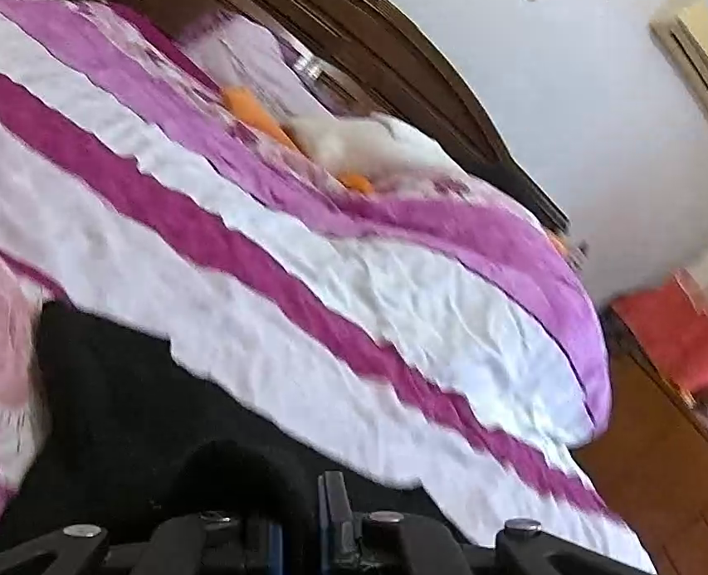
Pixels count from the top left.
The camera sees the point at (571, 132) at a depth of 7.8 ft.
The camera sees the point at (202, 228) at a depth of 2.3 ft.
The point at (687, 450) lies at roughly 6.2 ft from the camera.
Measured from the camera, the point at (676, 78) is 7.6 ft away.
The point at (382, 457) sits 1.8 ft from the camera.
